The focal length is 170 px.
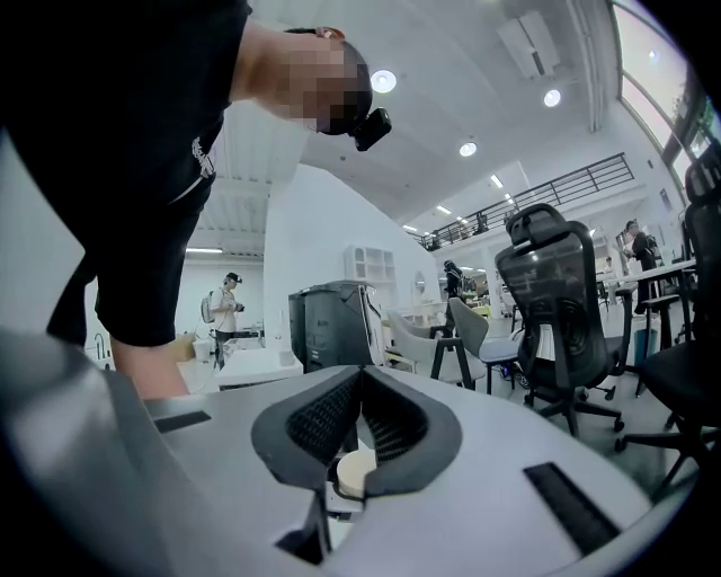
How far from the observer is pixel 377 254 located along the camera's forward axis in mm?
3252

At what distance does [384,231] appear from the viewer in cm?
378.6

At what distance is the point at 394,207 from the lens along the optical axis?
7563 mm

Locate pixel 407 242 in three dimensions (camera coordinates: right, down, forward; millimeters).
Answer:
(1145, -1060, 4151)

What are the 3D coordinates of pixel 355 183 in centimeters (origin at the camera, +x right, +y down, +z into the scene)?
(-25.8, -417.1, 638.7)

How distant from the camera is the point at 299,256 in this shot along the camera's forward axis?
2.50 m

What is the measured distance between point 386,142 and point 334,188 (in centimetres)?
319.5

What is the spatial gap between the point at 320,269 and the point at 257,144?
192.9 cm

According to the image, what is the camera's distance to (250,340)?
71.37 inches

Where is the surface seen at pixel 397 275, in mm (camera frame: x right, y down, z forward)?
(768, -205, 3656)

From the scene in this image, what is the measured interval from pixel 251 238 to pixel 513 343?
15.295ft

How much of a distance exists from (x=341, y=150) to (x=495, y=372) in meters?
6.61

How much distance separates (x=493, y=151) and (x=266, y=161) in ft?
21.62

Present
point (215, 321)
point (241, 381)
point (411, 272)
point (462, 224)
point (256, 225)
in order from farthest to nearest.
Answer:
point (462, 224) → point (411, 272) → point (256, 225) → point (215, 321) → point (241, 381)

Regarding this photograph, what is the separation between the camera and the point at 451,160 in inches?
199.62

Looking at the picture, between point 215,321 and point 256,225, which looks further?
point 256,225

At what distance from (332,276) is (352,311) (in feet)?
4.89

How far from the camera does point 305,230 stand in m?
2.67

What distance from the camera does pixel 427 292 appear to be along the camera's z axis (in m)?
4.16

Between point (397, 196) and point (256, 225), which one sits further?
point (397, 196)

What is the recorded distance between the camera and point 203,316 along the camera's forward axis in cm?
192.0

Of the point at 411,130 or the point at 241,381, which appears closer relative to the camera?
the point at 241,381

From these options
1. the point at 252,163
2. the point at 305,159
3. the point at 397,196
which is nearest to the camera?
the point at 252,163
